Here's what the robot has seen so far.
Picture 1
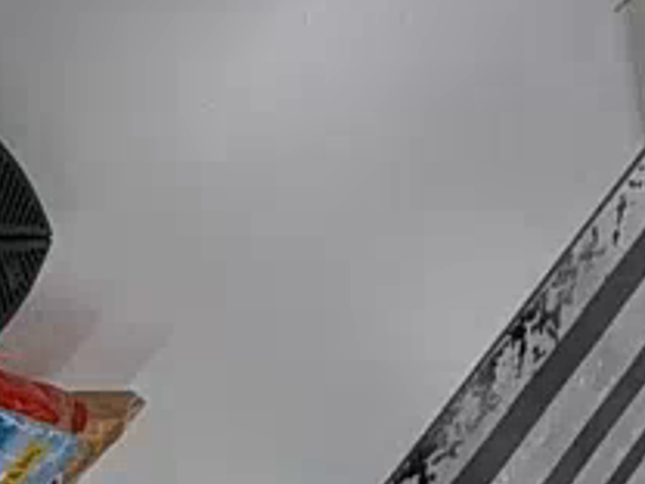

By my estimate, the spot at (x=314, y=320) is 34.0 cm from the camera.
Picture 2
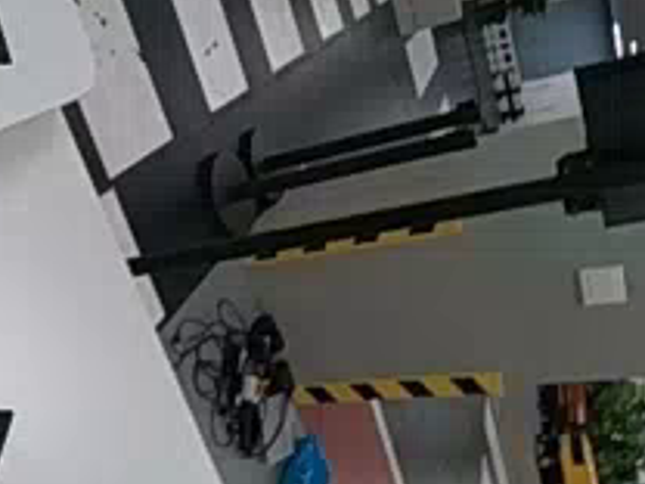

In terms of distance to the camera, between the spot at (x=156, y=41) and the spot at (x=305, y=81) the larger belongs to the spot at (x=305, y=81).
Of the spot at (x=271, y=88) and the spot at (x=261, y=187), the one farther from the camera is the spot at (x=271, y=88).
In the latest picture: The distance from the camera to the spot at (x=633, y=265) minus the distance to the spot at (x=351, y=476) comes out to -108.5 cm.
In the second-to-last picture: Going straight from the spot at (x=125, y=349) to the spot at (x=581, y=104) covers 31.6 cm.
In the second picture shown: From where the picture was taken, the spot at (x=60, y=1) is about 55.3 cm away.
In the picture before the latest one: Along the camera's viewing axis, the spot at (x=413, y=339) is 40.9 cm out.
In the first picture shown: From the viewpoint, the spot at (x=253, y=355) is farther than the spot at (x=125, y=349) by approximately 5.4 cm.
